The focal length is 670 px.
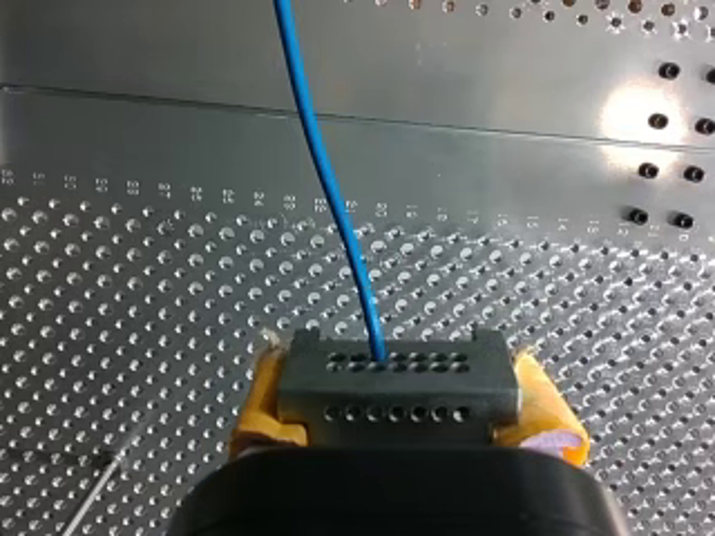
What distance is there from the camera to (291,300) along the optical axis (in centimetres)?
45.9

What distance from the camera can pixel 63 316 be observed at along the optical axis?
469mm

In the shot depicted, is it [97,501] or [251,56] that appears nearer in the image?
[251,56]

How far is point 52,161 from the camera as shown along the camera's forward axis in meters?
0.438

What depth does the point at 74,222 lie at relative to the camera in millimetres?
449

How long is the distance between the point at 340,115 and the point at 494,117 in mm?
96

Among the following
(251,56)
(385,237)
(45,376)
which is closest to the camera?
(251,56)

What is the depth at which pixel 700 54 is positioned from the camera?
0.404 m

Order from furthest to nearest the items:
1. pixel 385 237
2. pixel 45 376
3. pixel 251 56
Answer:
pixel 45 376 > pixel 385 237 > pixel 251 56

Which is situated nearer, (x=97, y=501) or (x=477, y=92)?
(x=477, y=92)

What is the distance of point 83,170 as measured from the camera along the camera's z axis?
0.439 metres

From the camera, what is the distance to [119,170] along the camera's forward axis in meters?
0.438

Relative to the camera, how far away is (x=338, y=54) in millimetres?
413

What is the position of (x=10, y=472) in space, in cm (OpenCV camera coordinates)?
(-25.6, 15.1, 50.5)

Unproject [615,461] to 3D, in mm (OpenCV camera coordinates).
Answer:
(191, 143, 487)

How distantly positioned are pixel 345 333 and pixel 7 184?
23.7 cm

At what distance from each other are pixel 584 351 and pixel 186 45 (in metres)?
0.327

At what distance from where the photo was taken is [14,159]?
0.439 meters

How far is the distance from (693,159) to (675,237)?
0.051 m

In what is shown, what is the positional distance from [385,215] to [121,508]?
299 millimetres

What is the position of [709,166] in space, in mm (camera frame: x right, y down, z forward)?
(224, -65, 423)

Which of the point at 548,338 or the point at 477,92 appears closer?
the point at 477,92

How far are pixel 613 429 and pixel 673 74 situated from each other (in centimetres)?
24.7
